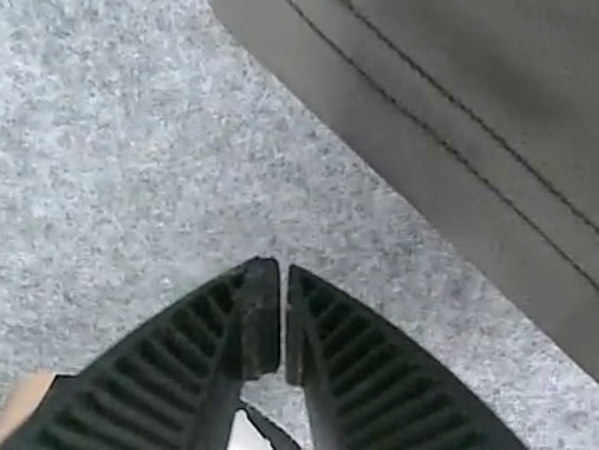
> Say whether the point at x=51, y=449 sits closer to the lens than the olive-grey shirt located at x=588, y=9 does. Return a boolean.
True
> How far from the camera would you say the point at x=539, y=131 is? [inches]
Roughly 7.6 in
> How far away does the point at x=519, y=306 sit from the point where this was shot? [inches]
Roughly 8.9 in
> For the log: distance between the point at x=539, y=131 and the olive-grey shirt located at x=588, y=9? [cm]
Roughly 3.3 cm
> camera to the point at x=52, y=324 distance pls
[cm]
Roughly 25.4 cm
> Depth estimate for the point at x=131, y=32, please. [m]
Roughly 0.194 m
